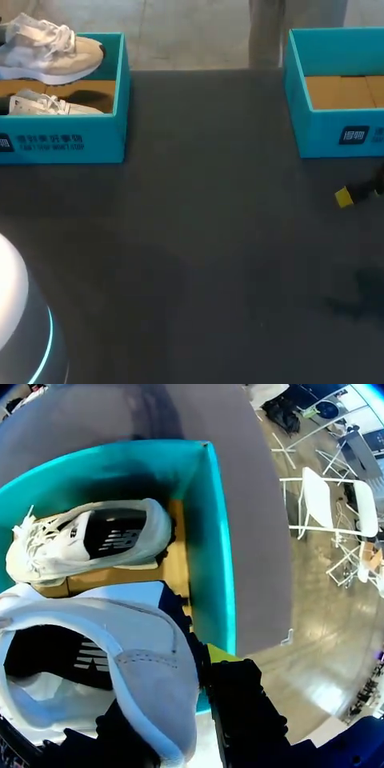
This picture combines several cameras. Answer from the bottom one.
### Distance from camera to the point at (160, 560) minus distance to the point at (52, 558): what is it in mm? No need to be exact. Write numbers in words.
One hundred five millimetres

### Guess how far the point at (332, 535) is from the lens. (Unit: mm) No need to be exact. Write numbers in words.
One thousand four hundred twenty-eight millimetres

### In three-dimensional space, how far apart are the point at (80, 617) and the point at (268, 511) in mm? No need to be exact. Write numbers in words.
Three hundred sixty millimetres

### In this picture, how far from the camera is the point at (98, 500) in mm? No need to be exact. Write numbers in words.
Two hundred thirteen millimetres

